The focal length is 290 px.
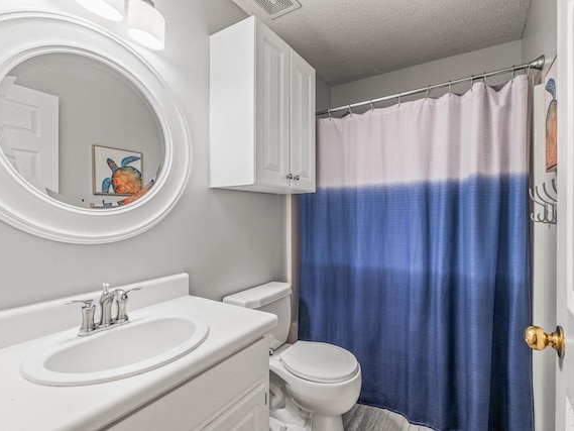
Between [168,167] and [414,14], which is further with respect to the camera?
[414,14]

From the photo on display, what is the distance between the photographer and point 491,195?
1.44 metres

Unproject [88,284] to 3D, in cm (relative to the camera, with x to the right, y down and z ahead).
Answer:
(-70, 24, 108)

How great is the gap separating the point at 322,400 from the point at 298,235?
3.48ft

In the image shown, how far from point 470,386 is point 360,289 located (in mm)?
741

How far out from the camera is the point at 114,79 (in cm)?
116

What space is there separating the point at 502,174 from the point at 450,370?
3.65ft

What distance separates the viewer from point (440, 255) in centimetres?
158

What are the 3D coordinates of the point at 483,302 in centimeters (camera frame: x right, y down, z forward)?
(101, 45, 144)

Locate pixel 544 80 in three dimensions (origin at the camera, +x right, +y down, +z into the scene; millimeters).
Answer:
(1137, -596, 1227)

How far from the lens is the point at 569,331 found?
542 millimetres

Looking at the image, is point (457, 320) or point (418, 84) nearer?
point (457, 320)

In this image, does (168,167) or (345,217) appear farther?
(345,217)

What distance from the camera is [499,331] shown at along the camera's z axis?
58.7 inches

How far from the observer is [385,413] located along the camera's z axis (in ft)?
5.72

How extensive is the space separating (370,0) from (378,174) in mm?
962

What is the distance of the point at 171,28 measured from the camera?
1.35 meters

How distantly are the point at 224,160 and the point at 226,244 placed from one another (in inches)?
18.1

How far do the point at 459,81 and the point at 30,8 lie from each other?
1.88 metres

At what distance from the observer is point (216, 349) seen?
823 mm

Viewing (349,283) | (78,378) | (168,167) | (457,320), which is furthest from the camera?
(349,283)

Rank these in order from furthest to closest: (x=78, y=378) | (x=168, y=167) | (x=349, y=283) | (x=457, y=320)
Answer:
(x=349, y=283)
(x=457, y=320)
(x=168, y=167)
(x=78, y=378)

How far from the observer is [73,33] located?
3.42 feet
